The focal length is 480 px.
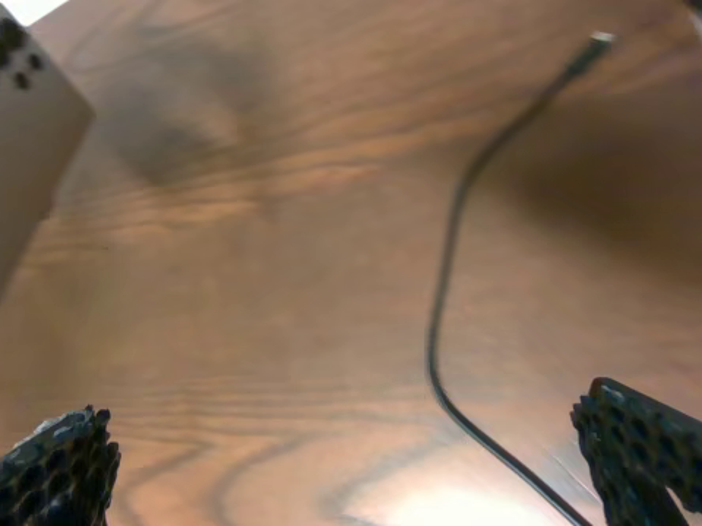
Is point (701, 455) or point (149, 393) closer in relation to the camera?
point (701, 455)

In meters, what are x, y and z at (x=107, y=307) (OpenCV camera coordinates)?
(-0.221, 0.040, 0.418)

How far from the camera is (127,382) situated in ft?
1.29

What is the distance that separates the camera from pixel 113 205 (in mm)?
439

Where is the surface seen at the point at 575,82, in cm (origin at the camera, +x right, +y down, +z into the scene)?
(13.8, -11.1, 29.7)

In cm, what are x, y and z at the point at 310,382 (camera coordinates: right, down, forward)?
(-2.8, 8.2, 32.5)

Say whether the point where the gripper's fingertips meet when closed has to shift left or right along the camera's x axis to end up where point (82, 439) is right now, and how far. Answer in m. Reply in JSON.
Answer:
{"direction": "left", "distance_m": 0.044}

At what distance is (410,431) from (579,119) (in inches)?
8.51

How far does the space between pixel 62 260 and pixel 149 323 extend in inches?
5.64

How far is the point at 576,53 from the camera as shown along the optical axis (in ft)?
0.98

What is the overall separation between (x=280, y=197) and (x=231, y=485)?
214mm

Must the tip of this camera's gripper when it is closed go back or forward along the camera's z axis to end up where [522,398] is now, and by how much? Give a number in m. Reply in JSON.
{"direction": "forward", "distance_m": 0.178}

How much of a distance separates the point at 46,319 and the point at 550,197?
1.506 ft

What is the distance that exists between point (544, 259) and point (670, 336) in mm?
72

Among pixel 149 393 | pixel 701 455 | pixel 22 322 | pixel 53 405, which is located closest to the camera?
pixel 701 455

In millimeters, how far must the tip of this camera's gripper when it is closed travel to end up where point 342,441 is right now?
229

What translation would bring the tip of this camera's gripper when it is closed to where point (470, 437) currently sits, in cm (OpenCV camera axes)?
(7.4, 6.7, 18.4)

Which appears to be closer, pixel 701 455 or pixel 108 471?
pixel 701 455

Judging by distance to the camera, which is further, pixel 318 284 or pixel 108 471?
pixel 318 284

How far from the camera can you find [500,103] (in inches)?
12.29

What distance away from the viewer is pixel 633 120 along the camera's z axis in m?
0.28

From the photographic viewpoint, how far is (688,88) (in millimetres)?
274

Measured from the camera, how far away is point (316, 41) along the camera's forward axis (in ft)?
1.25

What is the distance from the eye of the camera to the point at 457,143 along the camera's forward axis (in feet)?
1.04

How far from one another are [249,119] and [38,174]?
187mm

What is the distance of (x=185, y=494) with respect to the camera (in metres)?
0.35

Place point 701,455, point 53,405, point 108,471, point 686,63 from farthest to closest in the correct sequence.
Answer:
point 53,405 > point 686,63 > point 108,471 > point 701,455
